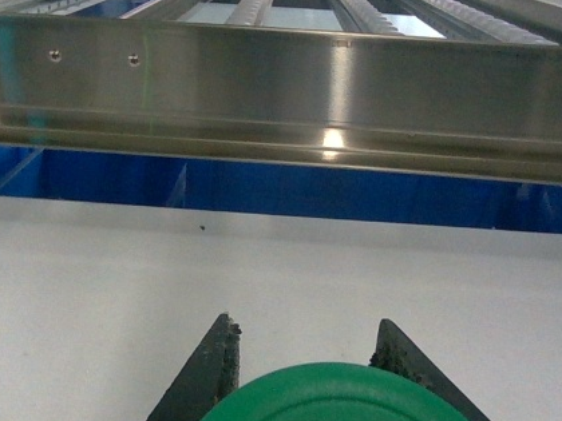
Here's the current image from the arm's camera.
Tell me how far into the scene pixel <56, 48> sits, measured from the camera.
37.1 cm
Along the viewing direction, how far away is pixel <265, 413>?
6.7 cm
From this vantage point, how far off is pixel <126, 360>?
35.5 cm
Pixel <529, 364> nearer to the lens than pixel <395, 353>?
no
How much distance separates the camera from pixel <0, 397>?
32.4 cm
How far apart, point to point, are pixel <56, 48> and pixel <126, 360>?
22.3 cm
